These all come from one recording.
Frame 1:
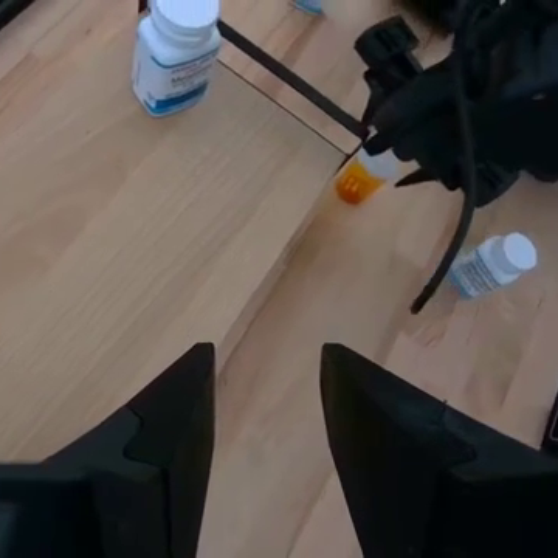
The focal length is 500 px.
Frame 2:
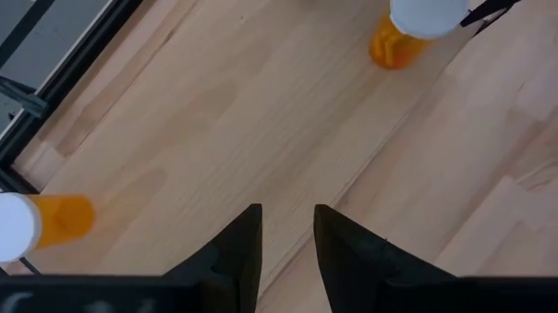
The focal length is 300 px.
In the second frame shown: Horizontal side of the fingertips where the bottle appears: right
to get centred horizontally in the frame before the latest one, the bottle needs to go right.
